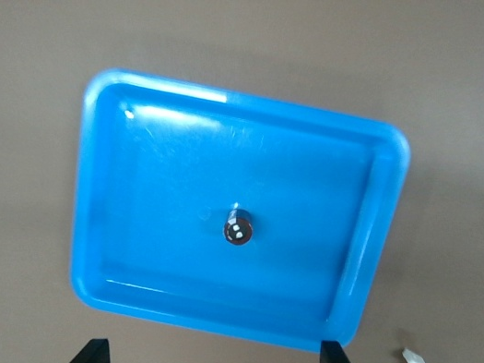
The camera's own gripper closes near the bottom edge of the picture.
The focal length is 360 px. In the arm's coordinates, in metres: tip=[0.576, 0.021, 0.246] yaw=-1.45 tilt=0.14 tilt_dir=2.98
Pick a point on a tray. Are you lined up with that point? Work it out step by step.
Tray: pixel (124, 185)
Spot straight below the gripper: (234, 240)
Offset right in the picture ~ -0.125 m
Offset up in the picture ~ 0.055 m
Picture right, in the arm's axes = (cos(yaw), sin(yaw)) = (cos(-1.45), sin(-1.45)) = (0.121, -0.993)
Picture up, in the arm's axes = (-sin(yaw), cos(yaw)) = (0.993, 0.121)
Move = offset right * picture right + offset up * picture up = -0.125 * (0.121, -0.993) + 0.055 * (0.993, 0.121) = (0.039, 0.131) m
Goal = tip + move = (0.576, 0.021) + (0.039, 0.131) = (0.615, 0.152) m
Distance to move = sqrt(0.039**2 + 0.131**2) = 0.137 m
Lined up (within 0.02 m)? 0.137 >= 0.02, so no
